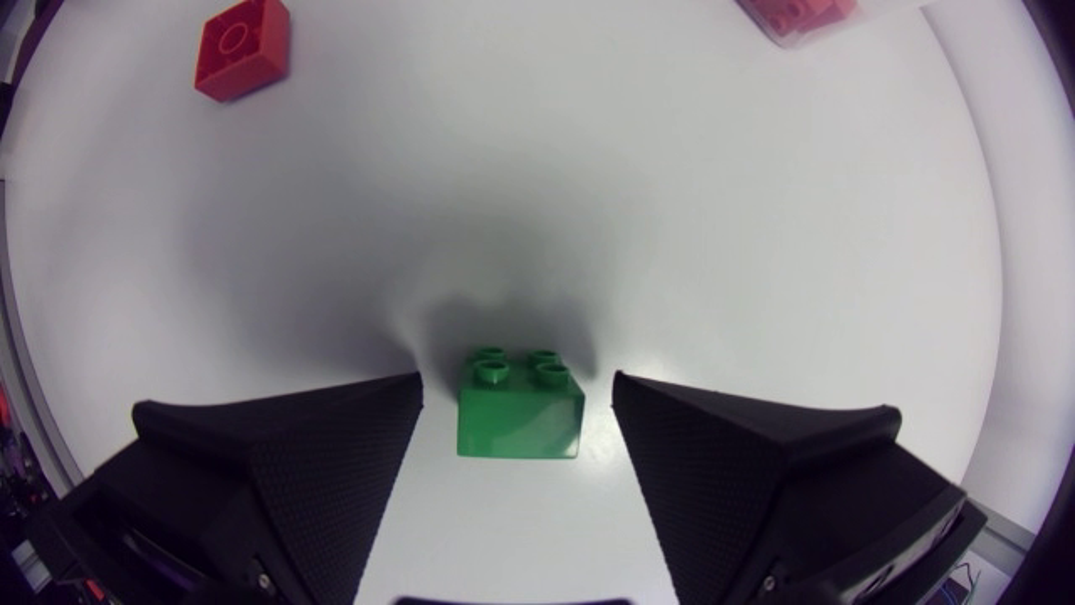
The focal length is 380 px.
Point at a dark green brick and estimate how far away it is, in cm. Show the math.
Location: (521, 407)
Endpoints: (460, 401), (584, 406)
Span in pixels = √((584 - 460)² + (406 - 401)²) = 124 px
Real span ≈ 3.0 cm
Distance from the camera = focal length · real span / span in pixels = 380 · 3.0 / 124 = 9.2 cm
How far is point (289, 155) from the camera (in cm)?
10.9
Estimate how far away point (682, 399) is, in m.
0.071
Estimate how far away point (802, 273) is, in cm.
13.0
